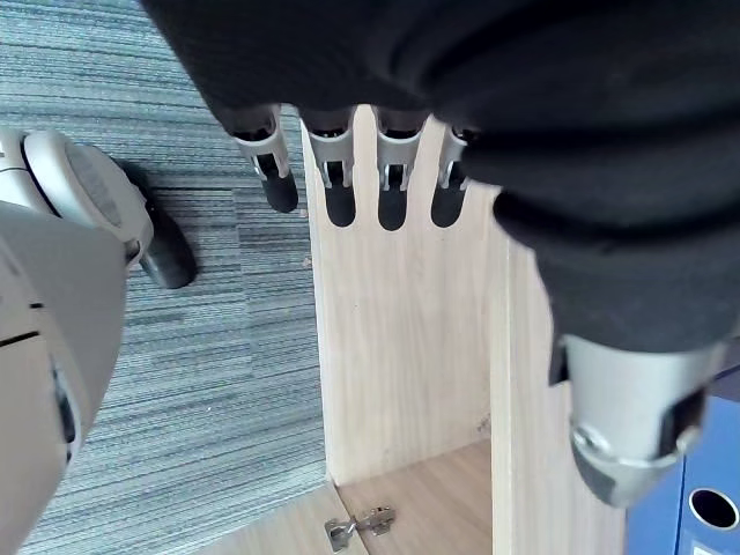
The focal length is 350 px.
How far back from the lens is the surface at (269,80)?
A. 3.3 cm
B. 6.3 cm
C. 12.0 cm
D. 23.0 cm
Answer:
B
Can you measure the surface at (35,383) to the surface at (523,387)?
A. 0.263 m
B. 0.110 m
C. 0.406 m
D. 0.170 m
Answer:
A
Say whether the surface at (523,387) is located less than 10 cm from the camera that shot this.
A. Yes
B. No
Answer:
B
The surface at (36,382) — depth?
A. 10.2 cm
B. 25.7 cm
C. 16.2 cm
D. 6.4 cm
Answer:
C
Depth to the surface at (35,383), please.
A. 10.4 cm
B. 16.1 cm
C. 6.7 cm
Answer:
B
